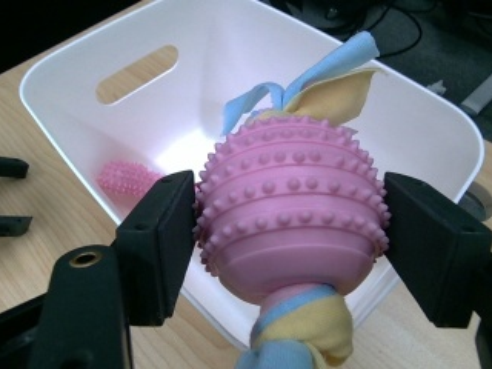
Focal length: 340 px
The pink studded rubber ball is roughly 4.8 cm across.
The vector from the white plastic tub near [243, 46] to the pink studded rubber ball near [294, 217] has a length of 26.8 cm.
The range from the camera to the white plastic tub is 30.6 cm.
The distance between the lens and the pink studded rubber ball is 7.6 cm.
